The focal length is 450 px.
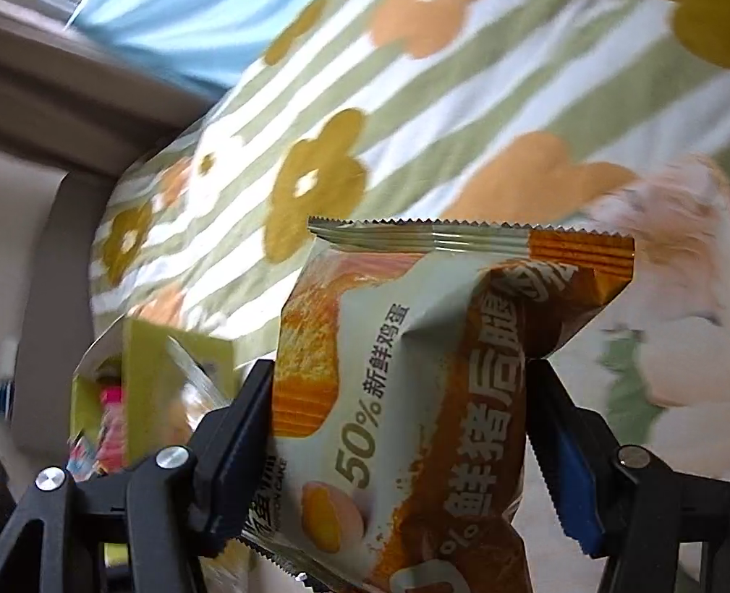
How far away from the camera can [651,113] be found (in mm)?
307

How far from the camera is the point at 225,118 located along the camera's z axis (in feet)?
3.659

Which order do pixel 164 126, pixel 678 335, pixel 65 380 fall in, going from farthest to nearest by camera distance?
pixel 164 126 → pixel 65 380 → pixel 678 335

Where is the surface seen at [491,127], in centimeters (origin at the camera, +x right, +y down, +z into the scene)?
(15.4, -20.6, 50.2)

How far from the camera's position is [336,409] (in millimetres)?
90

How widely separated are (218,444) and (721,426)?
0.195 meters

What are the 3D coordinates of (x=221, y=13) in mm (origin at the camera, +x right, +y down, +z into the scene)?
(-484, -894, 1167)

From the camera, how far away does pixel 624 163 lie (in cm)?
32.2

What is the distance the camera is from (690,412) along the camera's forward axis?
0.157 metres

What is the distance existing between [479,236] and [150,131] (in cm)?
174.4

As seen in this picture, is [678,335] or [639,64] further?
[639,64]

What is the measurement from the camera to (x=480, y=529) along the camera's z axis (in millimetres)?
83

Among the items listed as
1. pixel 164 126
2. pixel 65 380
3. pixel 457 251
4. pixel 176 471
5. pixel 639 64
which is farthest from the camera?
pixel 164 126

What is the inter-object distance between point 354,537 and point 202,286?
0.964m

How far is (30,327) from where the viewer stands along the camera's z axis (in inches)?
48.70

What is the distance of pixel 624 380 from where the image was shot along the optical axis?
0.188 meters

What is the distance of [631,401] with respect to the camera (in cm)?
18.2

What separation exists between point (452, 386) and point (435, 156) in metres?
0.529

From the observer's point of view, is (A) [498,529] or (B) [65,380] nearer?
(A) [498,529]

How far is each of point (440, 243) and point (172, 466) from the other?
0.076 metres

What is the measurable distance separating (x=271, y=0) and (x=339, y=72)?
666 mm

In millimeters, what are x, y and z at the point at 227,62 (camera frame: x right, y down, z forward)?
(-491, -792, 1329)

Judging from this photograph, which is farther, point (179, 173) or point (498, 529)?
point (179, 173)
